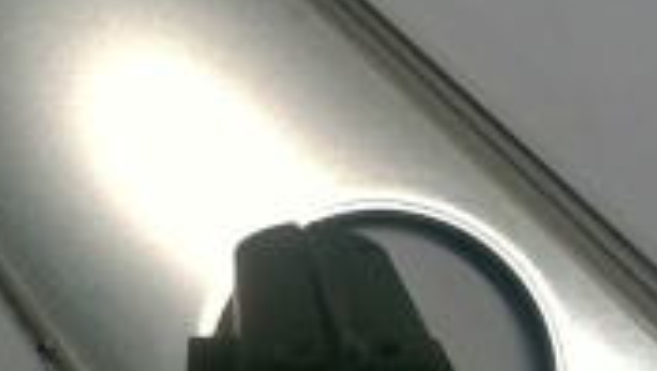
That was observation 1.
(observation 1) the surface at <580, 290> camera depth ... 13.7 centimeters
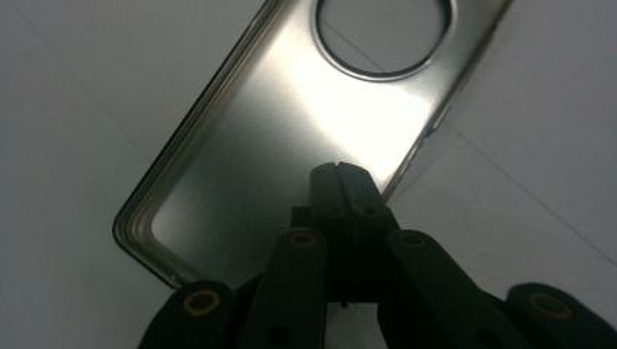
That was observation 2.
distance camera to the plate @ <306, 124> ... 12.5 centimeters
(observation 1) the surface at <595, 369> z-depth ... 13.2 centimeters
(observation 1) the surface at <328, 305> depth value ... 8.4 centimeters
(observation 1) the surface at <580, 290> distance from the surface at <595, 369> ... 1.3 centimeters
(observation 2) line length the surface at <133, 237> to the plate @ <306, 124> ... 8.2 centimeters
